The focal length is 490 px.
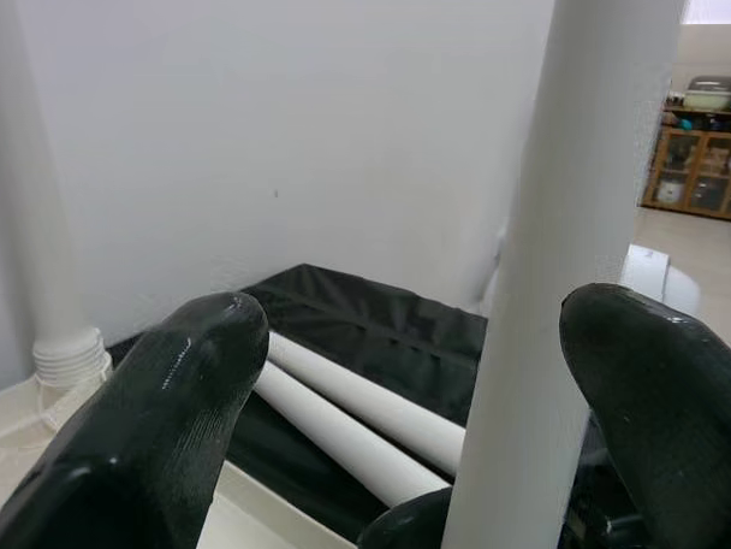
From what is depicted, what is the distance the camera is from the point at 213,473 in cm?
7.5

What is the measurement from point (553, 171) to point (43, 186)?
396 millimetres

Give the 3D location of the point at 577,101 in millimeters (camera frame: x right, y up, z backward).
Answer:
(53, 43, -122)

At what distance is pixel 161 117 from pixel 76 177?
103mm

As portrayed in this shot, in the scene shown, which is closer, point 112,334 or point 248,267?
point 112,334

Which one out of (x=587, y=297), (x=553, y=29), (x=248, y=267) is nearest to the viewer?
(x=587, y=297)

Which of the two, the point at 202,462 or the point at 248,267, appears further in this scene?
the point at 248,267

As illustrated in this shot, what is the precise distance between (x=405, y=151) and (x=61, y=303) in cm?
58.9

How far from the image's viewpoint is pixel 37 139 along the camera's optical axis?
0.37 metres

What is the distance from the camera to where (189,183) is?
20.41 inches

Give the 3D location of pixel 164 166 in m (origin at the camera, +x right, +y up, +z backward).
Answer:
(-0.198, 0.106, -0.489)

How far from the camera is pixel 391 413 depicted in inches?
14.58

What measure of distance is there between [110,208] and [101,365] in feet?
0.47

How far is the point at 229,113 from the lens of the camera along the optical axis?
0.54 metres

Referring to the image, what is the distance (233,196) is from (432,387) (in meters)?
0.31

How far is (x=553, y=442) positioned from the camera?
0.422 ft

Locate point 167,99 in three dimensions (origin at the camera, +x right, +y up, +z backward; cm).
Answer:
(-19.0, 16.9, -47.8)

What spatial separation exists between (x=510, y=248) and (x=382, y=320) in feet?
1.62

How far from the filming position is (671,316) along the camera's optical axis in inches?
3.05

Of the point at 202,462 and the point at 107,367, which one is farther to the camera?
the point at 107,367

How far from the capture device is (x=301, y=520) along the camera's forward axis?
0.34m

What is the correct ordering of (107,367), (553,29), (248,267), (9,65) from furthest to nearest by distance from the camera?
(248,267)
(107,367)
(9,65)
(553,29)

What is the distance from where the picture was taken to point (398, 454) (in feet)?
1.14
